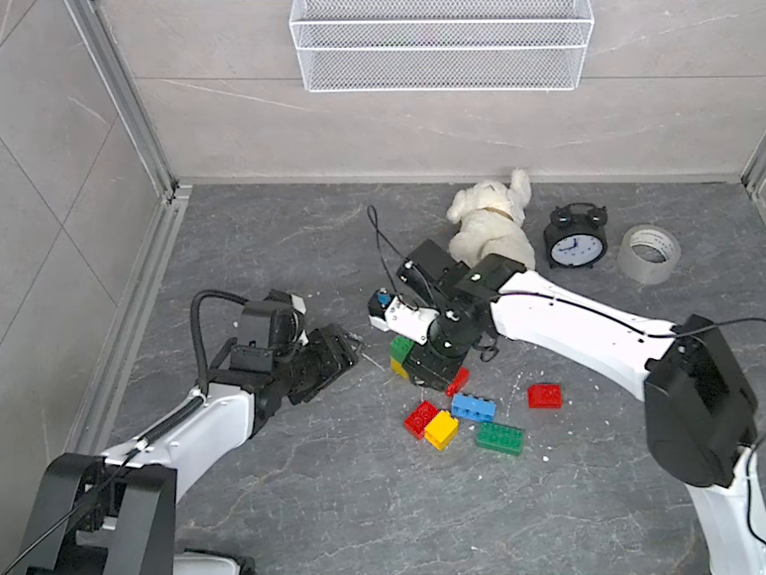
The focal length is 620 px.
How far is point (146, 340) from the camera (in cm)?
101.6
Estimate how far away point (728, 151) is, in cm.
122.6
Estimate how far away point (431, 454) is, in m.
0.890
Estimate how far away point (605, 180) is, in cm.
124.9
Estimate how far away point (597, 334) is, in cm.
57.0
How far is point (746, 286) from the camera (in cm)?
107.5
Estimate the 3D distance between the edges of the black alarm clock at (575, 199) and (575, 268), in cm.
13.0
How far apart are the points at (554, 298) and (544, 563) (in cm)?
40.5
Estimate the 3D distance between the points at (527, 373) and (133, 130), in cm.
82.3
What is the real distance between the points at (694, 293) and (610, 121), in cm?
34.9
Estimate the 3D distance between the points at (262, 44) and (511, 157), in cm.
51.2
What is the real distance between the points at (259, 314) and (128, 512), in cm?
29.3
